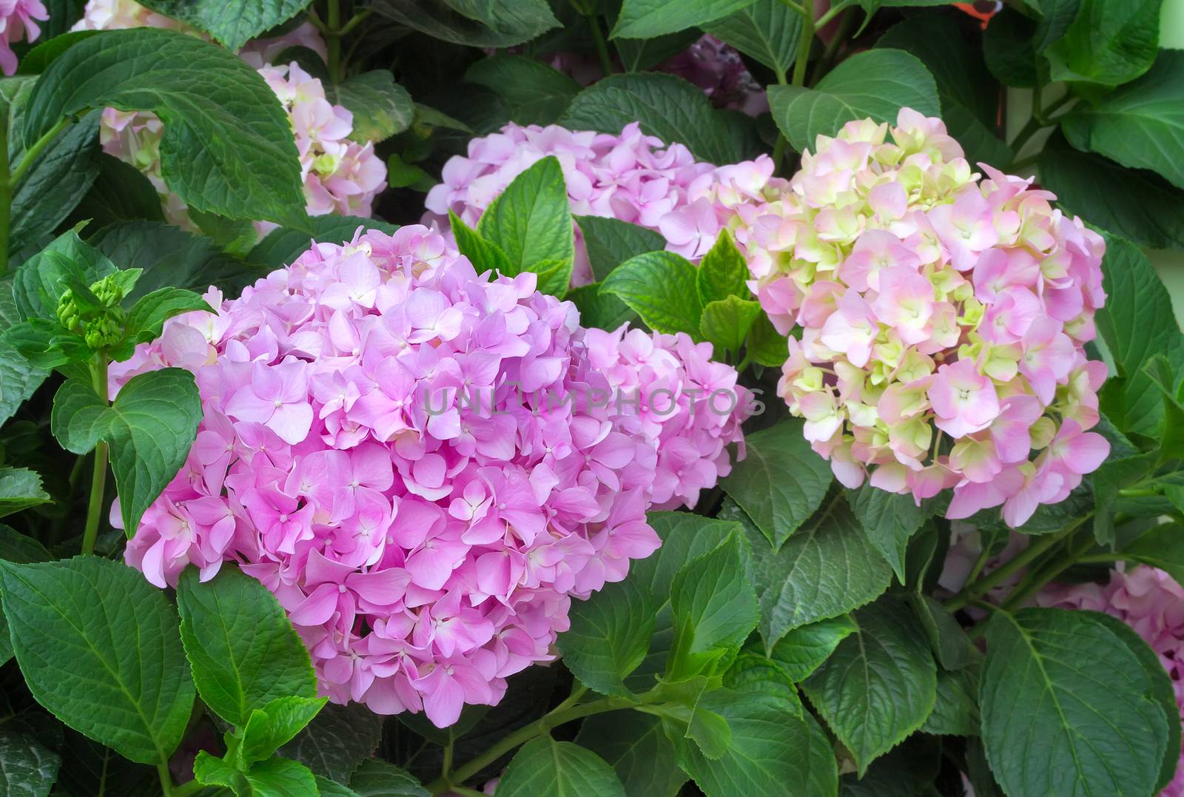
Distance of the green leaf @ (193, 112) from the lens? (Unit: millimeters) Return JSON.
=> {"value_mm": 606}
Distance of the green stem @ (527, 735) from the lens? (Unit: millimeters) Return JSON.
=> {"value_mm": 603}
Distance of the spot at (826, 185) from the lens? (Unit: millimeters) Return JSON.
=> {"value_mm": 635}
Distance of the spot at (138, 654) from the lens? (Unit: millimeters) Return JSON.
=> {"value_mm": 528}
Distance of the spot at (1142, 83) from the lens? (Unit: millimeters) Return JSON.
=> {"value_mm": 795}
Distance of the spot at (402, 167) from the lens? (Unit: millimeters) Return JSON.
=> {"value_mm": 774}
The green leaf @ (193, 112) to the green stem @ (527, 735), how far? (Unit: millimeters) Return JSON.
=> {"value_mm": 260}
